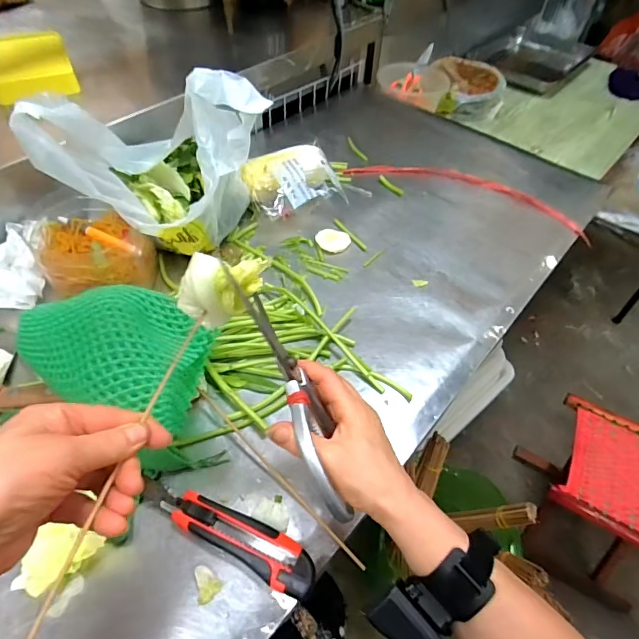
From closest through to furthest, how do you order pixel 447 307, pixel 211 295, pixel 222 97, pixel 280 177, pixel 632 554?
pixel 211 295 < pixel 222 97 < pixel 447 307 < pixel 280 177 < pixel 632 554

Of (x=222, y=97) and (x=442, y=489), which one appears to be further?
(x=442, y=489)

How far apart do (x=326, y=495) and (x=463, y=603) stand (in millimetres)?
115

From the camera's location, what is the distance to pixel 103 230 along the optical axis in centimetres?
57.8

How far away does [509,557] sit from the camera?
0.70 m

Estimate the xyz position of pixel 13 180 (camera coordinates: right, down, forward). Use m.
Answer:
(-0.424, -0.192, 0.605)

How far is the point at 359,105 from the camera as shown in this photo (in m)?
1.03

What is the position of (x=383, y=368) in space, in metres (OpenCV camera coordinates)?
(0.078, 0.060, 0.533)

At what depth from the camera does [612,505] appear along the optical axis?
2.611 ft

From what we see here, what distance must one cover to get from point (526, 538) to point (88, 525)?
1.03 meters

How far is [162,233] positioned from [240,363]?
0.19 meters

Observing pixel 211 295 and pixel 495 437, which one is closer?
pixel 211 295

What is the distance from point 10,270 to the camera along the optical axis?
55.4 centimetres

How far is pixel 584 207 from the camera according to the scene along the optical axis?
32.38 inches

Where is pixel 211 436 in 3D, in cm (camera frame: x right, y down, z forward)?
(-11.6, 12.5, 46.9)

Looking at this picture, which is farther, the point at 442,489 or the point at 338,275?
the point at 442,489

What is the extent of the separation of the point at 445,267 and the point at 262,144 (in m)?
0.47

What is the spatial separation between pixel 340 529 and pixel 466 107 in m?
1.14

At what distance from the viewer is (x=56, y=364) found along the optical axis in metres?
0.44

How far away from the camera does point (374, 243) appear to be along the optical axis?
68.5 cm

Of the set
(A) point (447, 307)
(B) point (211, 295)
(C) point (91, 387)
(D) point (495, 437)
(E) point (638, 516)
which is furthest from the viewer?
(D) point (495, 437)

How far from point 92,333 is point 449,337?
41.3 centimetres

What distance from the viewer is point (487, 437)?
1175 mm
